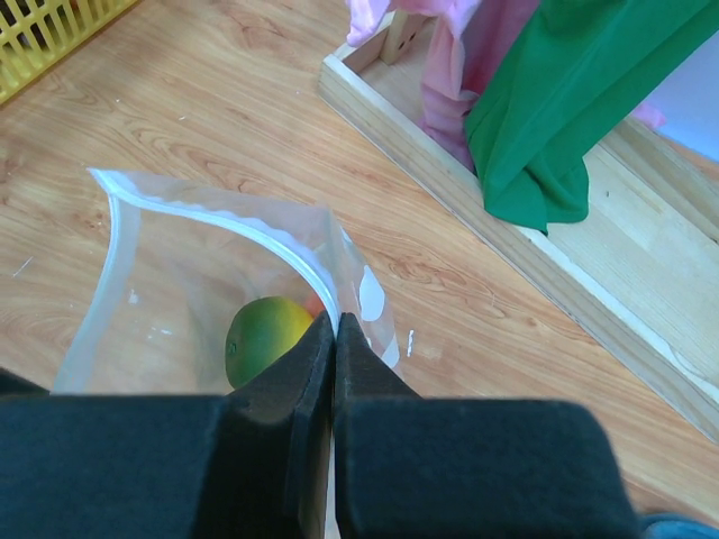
Which sits closer to the camera, point (464, 38) or point (503, 210), in this frame?
=> Point (464, 38)
How far into the scene is point (230, 127), counting from the camera? Roughly is fine.
=> Approximately 452 mm
What is the depth value of point (467, 312)? Roughly is fine.
=> Approximately 441 mm
